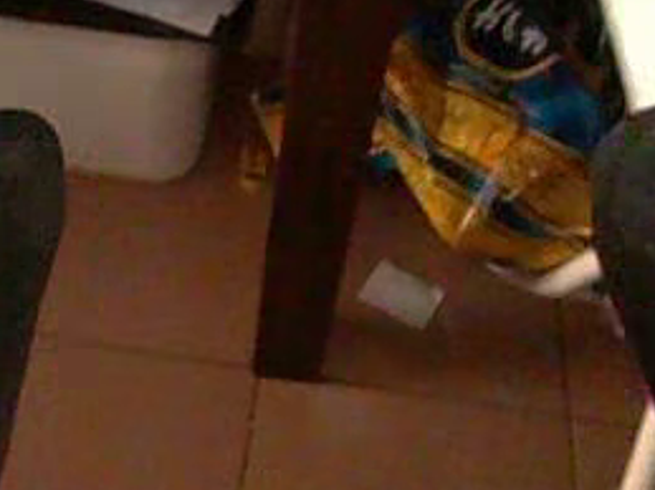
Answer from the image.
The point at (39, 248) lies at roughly 92 millimetres from the camera.
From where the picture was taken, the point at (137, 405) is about 873 millimetres away.
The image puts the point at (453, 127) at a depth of 822 millimetres.
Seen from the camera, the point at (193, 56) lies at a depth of 863 millimetres.
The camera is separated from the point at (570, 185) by 796 millimetres.
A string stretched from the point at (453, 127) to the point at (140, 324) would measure 328 millimetres.
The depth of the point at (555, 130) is 814 millimetres.
